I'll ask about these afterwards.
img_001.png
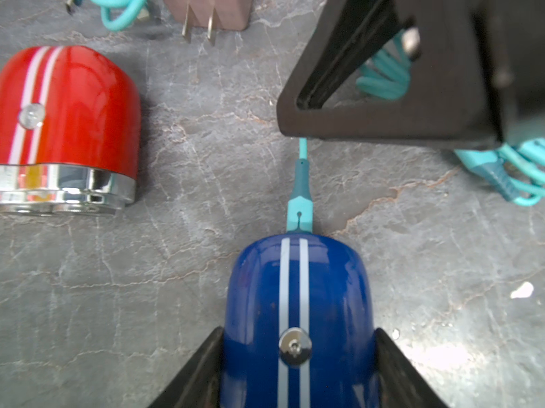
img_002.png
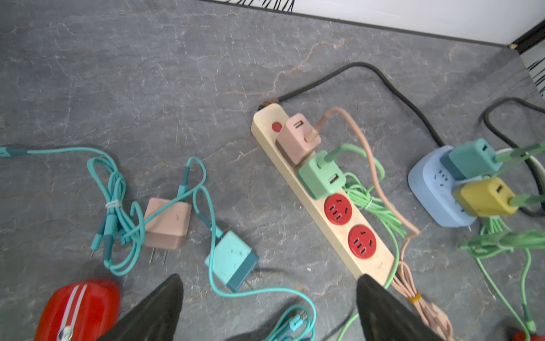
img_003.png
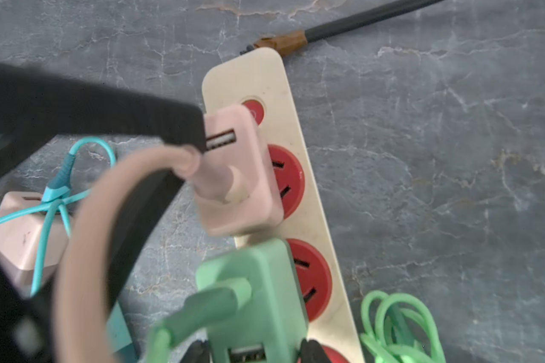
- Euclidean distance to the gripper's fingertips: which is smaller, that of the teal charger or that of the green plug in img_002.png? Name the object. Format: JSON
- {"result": "green plug"}
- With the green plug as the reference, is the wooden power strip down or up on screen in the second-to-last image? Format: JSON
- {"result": "down"}
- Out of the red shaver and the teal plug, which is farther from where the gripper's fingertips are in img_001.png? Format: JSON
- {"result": "red shaver"}
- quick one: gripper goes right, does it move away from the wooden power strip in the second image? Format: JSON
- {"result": false}
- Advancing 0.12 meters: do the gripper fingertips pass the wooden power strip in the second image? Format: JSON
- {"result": true}
